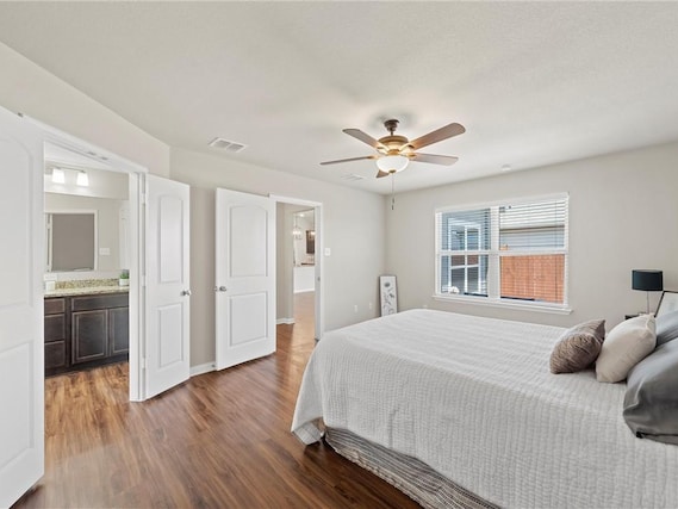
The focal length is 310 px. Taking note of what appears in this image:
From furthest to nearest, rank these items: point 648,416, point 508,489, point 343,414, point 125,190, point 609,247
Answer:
point 125,190
point 609,247
point 343,414
point 508,489
point 648,416

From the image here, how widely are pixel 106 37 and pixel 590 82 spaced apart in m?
2.98

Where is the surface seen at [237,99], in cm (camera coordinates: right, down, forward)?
(-76, -116, 232)

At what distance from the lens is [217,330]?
3.55 meters

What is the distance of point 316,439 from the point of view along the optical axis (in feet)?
7.12

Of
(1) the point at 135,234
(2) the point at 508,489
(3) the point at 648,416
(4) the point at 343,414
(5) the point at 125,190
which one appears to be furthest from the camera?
(5) the point at 125,190

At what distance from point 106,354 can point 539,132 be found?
209 inches

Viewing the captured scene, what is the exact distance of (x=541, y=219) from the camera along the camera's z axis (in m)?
4.26

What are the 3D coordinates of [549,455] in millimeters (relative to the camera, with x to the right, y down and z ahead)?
(824, 787, 1200)

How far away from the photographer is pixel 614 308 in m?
3.63

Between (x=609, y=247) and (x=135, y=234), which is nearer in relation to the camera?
(x=135, y=234)

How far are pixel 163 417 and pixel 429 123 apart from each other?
333cm

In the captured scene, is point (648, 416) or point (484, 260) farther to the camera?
point (484, 260)

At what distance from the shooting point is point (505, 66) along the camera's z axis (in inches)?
74.5

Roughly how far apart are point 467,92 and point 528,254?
3.05 m

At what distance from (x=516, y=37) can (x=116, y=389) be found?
4.27 meters

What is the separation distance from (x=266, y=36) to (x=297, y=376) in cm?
307

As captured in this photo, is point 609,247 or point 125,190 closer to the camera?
point 609,247

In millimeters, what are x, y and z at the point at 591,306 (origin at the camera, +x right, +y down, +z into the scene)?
(3107, 645, 3777)

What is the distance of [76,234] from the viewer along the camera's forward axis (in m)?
4.14

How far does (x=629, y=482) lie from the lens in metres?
1.04

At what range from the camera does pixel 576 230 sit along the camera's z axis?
12.8 ft

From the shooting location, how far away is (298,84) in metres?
2.10
